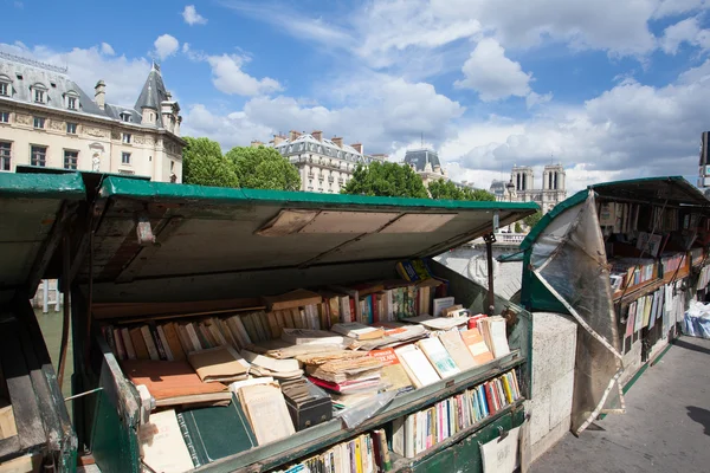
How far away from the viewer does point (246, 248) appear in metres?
3.11

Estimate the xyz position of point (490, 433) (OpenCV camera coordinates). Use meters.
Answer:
(1.20, 1.74, 3.94)

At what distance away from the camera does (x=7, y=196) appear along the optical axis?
5.08 ft

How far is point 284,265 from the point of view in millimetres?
3898

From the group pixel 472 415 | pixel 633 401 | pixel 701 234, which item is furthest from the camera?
pixel 701 234

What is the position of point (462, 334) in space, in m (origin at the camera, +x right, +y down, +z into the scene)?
(0.99, 0.90, 4.12)

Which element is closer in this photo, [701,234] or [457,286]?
[457,286]

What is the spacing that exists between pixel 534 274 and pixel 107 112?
45.8 m

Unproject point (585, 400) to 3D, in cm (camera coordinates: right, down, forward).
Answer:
(276, 196, 533)

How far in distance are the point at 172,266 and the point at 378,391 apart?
1682mm

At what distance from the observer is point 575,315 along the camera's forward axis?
5.30 m

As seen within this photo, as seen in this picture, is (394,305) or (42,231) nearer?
(42,231)

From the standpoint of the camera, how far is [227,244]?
291 cm

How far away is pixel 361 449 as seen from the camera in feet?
9.52

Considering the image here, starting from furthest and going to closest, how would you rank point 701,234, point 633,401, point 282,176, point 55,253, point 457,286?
point 282,176 → point 701,234 → point 633,401 → point 457,286 → point 55,253

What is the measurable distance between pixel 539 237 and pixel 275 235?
4.04 meters

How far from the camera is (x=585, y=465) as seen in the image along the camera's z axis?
4.66 meters

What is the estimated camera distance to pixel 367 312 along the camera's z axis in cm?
422

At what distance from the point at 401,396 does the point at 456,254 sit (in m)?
10.3

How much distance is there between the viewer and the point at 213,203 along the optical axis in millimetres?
2221

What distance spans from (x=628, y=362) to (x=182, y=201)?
7.44 meters

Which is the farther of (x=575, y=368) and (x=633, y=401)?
(x=633, y=401)

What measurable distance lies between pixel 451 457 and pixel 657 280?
6.36 m
